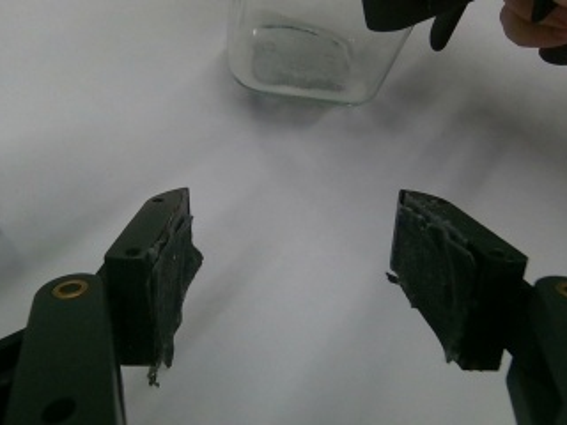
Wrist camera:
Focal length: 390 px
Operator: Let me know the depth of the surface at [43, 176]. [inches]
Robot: 5.8 inches
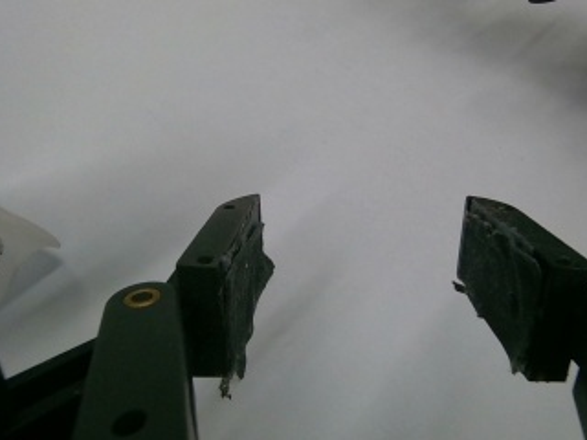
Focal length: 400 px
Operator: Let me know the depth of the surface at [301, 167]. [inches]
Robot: 7.3 inches
